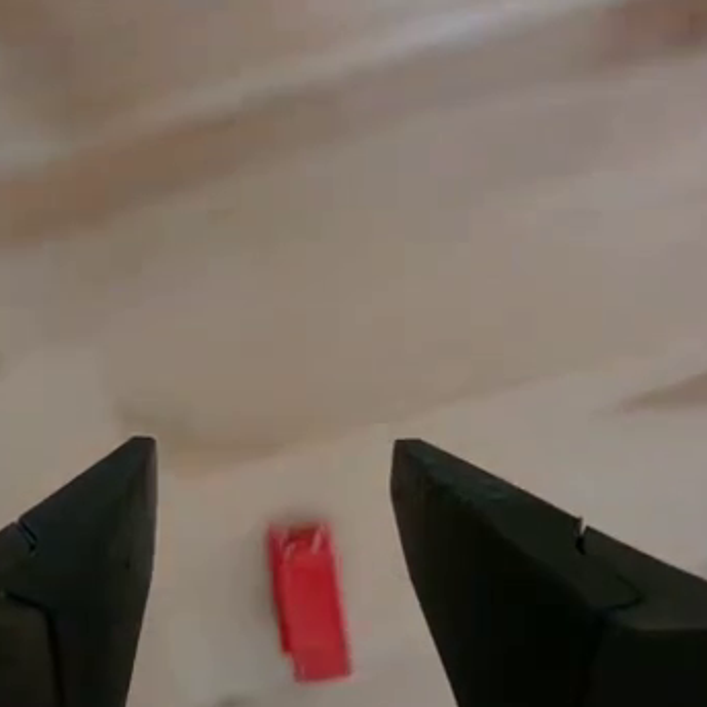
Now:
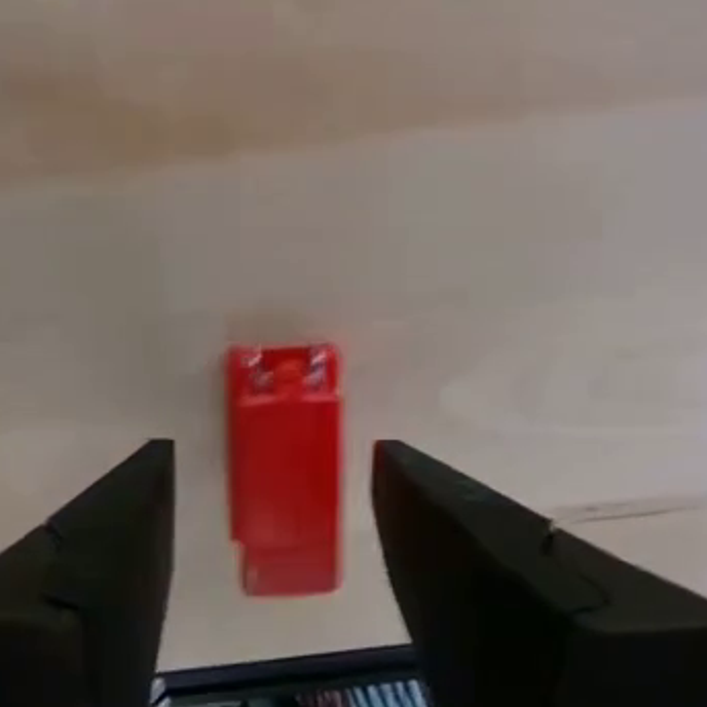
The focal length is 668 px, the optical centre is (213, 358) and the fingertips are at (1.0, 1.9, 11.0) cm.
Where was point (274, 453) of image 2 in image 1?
[300, 591]
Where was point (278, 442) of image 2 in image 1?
[302, 585]
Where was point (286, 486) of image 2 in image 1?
[311, 611]
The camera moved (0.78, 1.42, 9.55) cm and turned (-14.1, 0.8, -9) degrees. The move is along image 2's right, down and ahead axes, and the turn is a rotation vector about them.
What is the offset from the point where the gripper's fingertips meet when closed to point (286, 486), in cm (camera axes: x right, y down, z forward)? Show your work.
In image 1: (311, 611)
Lens distortion: too large to triangulate
Estimated depth ≈ 12.1 cm
Right of the camera = (x − centre x) × depth ÷ focal length = (286 − 213) × 12.1 ÷ 668 = 1.3 cm
Down from the camera = (y − centre y) × depth ÷ focal length = (486 − 358) × 12.1 ÷ 668 = 2.3 cm
From the fingertips = (right, down, depth) − fingertips = (1.3, 2.3, 12.1) − (1.0, 1.9, 11.0) = (0.3, 0.4, 1.1) cm
Between the fingers? maybe
